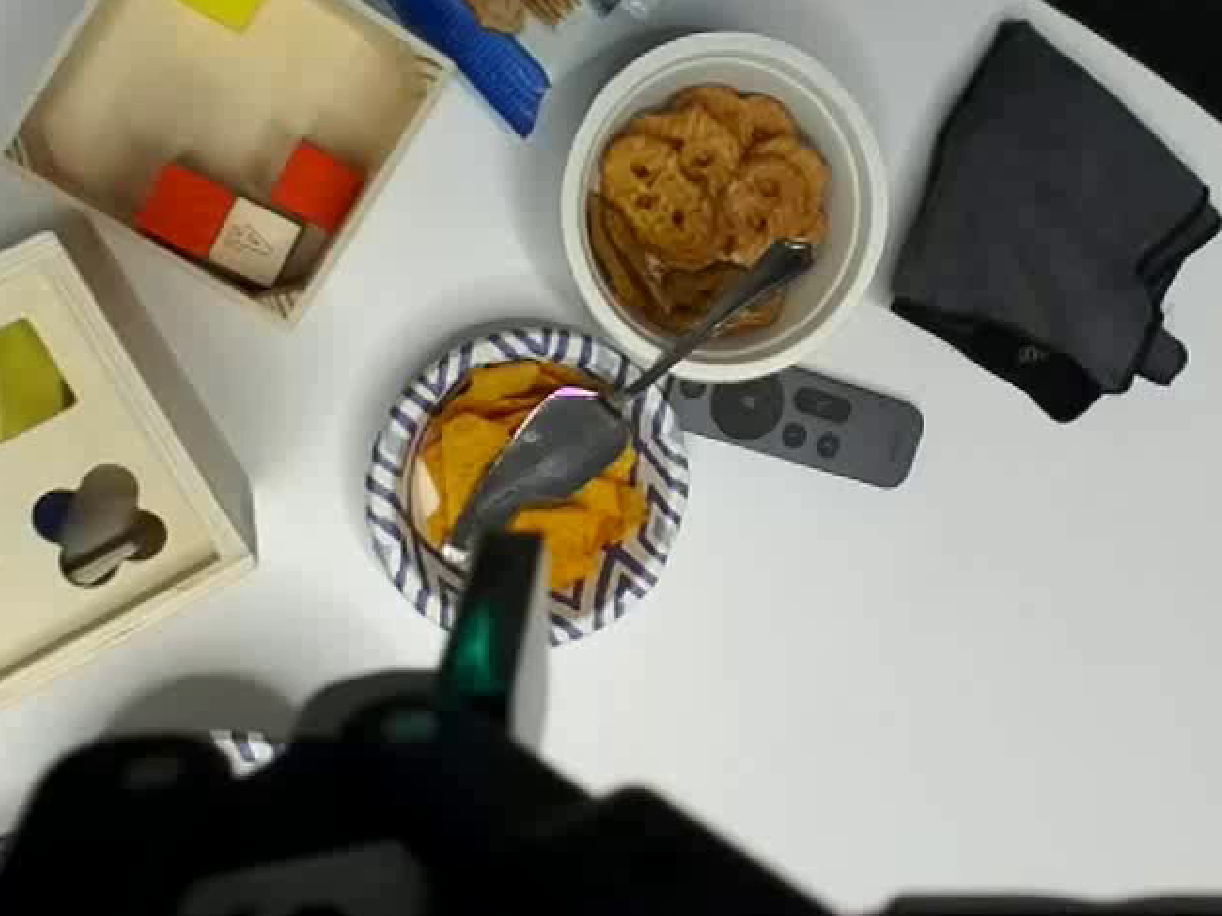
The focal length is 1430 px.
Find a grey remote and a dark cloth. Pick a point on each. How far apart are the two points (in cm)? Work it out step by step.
Grey remote: at (796, 418), depth ≈ 72.1 cm
Dark cloth: at (1065, 223), depth ≈ 72.2 cm
Gap in the image plane ≈ 16.8 cm
Depth gap = 72.2 - 72.1 = 0.1 cm
Total distance = √(gap in the image plane² + depth gap²) = √(16.8² + 0.1²) = 16.8 cm
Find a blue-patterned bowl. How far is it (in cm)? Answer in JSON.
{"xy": [423, 577], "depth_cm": 66.6}
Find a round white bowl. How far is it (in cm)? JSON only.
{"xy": [745, 61], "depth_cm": 64.0}
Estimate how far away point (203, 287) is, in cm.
64.1
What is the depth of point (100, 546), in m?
0.545
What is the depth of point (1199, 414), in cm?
79.5
